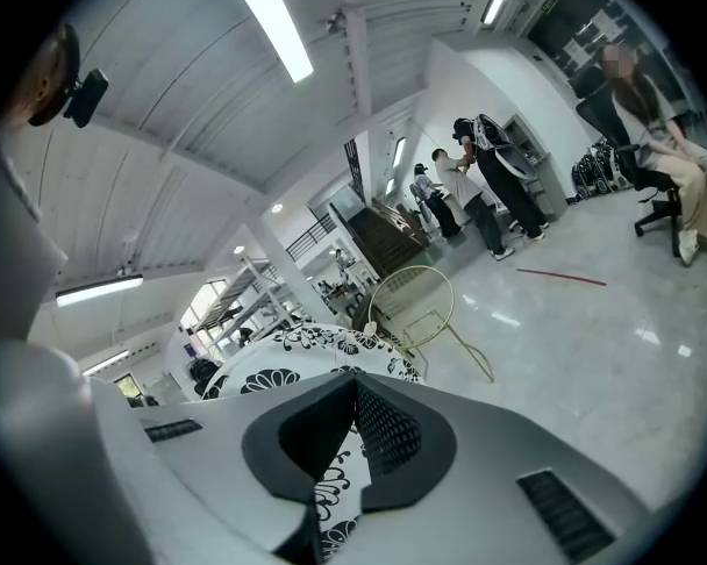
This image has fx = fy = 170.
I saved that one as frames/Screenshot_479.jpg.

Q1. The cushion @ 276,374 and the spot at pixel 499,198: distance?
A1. about 7.4 feet

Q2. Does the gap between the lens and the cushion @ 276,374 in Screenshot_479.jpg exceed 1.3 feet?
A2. no

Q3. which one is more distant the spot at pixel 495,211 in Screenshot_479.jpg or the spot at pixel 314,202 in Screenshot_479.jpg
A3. the spot at pixel 314,202 in Screenshot_479.jpg

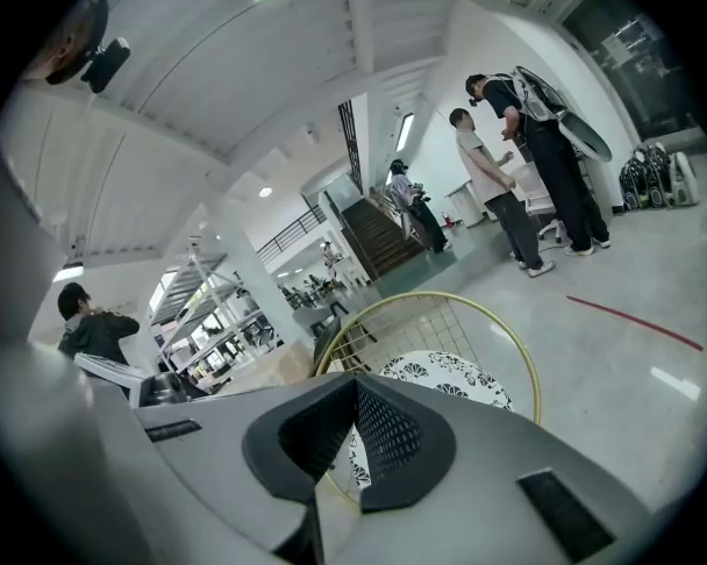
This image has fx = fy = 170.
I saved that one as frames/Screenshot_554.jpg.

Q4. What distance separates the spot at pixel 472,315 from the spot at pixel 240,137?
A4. about 9.9 feet

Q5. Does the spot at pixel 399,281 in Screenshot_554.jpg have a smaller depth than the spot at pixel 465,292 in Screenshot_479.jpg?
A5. no

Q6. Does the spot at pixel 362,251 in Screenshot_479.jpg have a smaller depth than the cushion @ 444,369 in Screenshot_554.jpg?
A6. no

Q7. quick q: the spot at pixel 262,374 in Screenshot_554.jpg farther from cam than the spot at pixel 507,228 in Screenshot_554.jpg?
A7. no

